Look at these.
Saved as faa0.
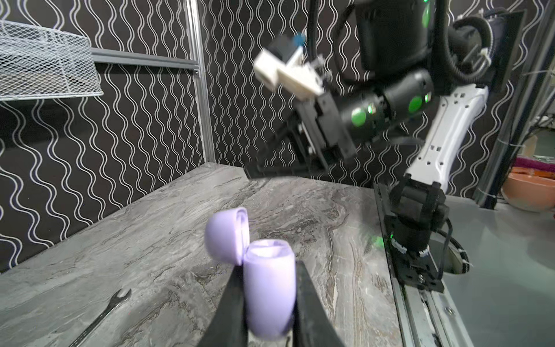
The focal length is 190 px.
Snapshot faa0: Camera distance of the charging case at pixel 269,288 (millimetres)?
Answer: 67
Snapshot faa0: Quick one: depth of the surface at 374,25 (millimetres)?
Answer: 165
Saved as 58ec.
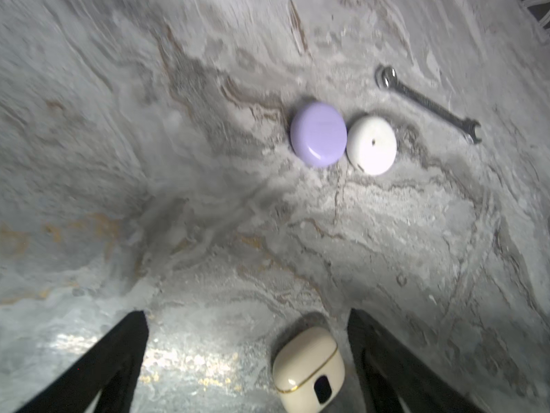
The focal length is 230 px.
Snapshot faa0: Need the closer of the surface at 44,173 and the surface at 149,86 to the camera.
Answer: surface at 44,173
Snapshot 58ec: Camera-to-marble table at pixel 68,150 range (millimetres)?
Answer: 121
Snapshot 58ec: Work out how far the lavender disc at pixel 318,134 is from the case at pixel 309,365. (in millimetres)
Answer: 157
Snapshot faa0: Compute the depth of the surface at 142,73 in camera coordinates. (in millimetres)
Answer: 634
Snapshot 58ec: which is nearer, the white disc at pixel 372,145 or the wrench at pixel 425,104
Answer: white disc
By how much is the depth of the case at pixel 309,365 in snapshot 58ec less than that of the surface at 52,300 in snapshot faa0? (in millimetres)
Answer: 162
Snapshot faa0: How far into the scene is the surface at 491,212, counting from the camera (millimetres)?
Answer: 542
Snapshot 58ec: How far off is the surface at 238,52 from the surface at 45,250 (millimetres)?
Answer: 177
